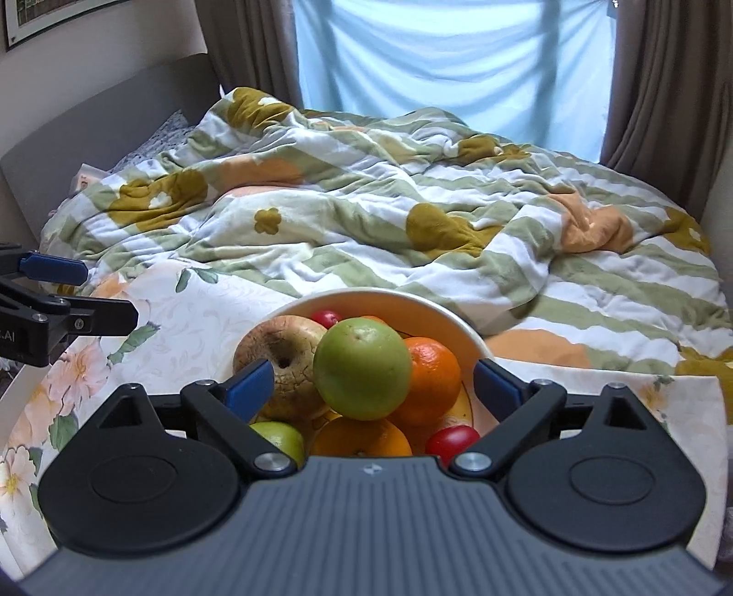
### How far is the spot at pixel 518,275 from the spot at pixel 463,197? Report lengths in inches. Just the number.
12.4

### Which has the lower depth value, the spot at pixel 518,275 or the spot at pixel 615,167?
spot at pixel 518,275

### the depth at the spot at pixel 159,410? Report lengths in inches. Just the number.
3.1

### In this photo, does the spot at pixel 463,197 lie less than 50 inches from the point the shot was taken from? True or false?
true

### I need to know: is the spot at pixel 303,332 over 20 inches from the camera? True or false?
false

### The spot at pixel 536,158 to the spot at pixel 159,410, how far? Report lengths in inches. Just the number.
39.2

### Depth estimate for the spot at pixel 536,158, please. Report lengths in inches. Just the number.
32.9

